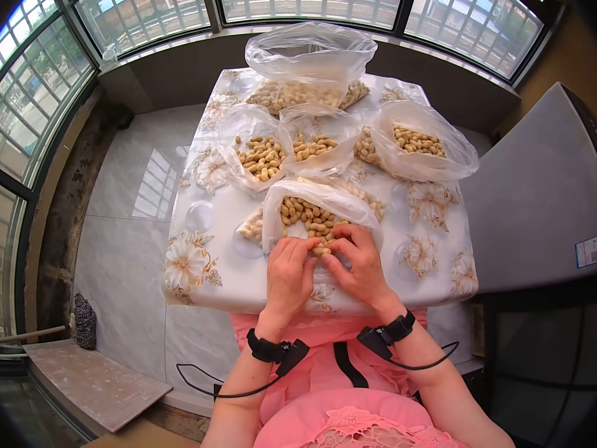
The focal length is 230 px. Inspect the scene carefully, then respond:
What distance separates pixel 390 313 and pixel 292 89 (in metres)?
0.503

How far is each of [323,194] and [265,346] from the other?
0.832 feet

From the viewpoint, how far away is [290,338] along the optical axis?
43.8 centimetres

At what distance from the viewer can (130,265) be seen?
2.984 feet

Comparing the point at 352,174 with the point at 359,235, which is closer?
the point at 359,235

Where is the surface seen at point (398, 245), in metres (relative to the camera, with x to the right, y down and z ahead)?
(0.188, 0.041, 0.399)

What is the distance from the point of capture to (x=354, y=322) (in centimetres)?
46.3

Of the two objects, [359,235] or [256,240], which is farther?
[256,240]

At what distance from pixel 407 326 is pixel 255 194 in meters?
0.348

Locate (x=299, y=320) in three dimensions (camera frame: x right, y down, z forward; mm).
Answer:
(2, 202, 448)

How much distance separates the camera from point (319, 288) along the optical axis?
0.377 m

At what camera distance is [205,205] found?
0.420 meters

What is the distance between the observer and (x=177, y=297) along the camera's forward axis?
381mm

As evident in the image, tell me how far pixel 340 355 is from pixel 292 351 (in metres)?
0.197

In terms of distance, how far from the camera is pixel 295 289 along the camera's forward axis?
32.9 centimetres

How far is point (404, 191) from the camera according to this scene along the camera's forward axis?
432mm

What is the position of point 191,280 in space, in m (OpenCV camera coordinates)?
(-0.195, 0.104, 0.377)

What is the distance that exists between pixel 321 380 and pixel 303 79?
1.882 feet

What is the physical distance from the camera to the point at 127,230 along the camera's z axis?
3.162 ft

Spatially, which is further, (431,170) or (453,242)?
(453,242)

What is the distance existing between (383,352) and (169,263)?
0.425 m
